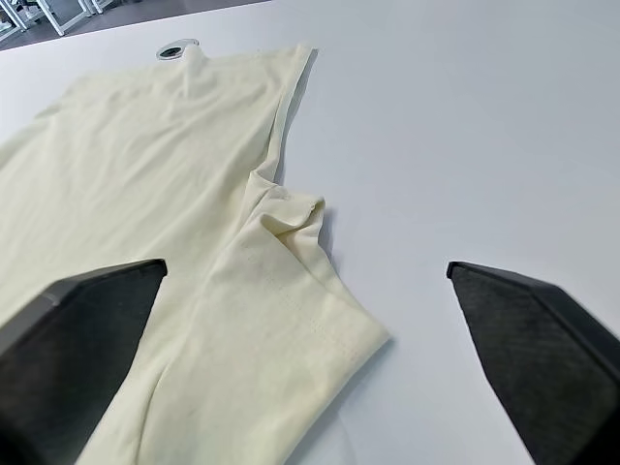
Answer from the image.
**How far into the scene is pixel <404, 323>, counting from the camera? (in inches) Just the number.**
5.5

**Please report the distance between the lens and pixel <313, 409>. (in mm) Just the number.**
120

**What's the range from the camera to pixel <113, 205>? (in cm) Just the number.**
22.7

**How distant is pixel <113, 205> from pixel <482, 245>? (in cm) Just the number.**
25.4

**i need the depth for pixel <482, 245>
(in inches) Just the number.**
6.1

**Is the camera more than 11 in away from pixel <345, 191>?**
No.

